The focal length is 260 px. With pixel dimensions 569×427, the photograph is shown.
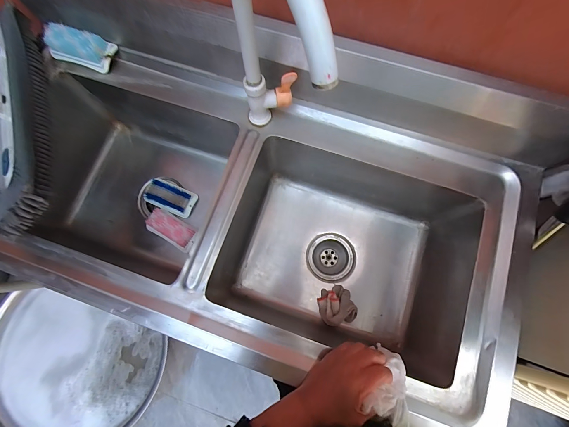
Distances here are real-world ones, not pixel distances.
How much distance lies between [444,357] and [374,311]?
0.187 meters

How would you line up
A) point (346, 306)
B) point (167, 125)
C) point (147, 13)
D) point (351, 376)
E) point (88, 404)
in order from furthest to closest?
point (88, 404)
point (167, 125)
point (346, 306)
point (147, 13)
point (351, 376)

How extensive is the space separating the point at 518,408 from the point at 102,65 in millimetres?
1835

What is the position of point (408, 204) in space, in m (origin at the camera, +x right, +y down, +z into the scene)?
(0.287, -0.021, 0.610)

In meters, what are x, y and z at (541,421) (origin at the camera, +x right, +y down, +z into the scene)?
(1.069, 0.863, 1.097)

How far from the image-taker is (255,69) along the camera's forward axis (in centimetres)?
38.2

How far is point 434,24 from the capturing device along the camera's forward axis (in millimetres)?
339

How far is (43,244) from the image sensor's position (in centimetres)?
46.4

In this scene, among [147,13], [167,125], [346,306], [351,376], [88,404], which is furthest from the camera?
[88,404]

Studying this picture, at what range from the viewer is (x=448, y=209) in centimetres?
54.6

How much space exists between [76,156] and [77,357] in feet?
2.793

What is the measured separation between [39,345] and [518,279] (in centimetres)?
162.3

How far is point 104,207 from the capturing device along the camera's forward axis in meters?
0.667

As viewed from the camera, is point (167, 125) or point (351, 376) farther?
point (167, 125)

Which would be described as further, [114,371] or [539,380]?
[114,371]

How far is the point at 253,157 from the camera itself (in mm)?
473

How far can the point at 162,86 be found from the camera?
524mm

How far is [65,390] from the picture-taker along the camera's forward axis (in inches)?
39.14

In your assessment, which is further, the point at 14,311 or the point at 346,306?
the point at 14,311

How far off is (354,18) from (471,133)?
0.283 m

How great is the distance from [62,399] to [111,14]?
1.282 meters

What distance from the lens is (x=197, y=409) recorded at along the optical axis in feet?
3.619

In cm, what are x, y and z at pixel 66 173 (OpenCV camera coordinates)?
(-47.3, -8.6, 57.3)
